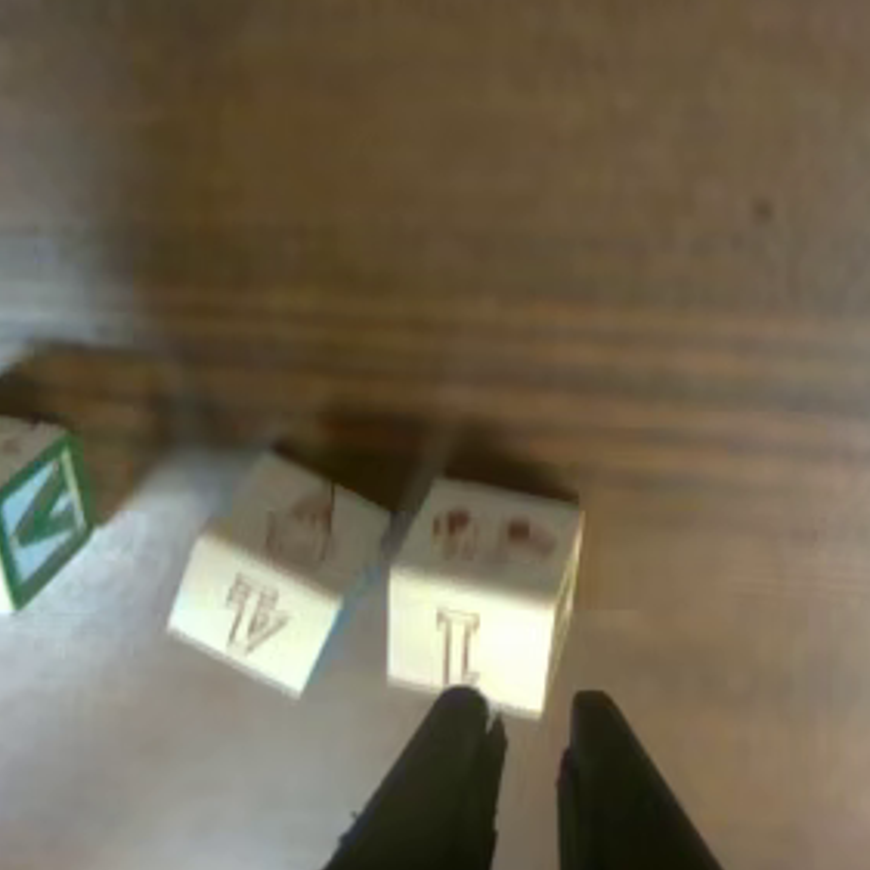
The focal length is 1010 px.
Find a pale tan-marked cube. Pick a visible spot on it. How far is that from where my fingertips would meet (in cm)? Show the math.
Where the fingertips would meet: pixel (518, 740), depth ≈ 9.5 cm
Pale tan-marked cube: pixel (286, 549), depth ≈ 18.9 cm
Forward = object depth − fingertip depth = 18.9 − 9.5 = 9.4 cm
Right of the fingertips ≈ -4.4 cm
Down from the fingertips ≈ -0.1 cm
Distance = √(forward² + right² + down²) = √(9.4² + (-4.4)² + (-0.1)²) = 10.4 cm
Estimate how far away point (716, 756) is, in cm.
22.1
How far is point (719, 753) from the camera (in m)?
0.220
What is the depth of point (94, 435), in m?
0.220
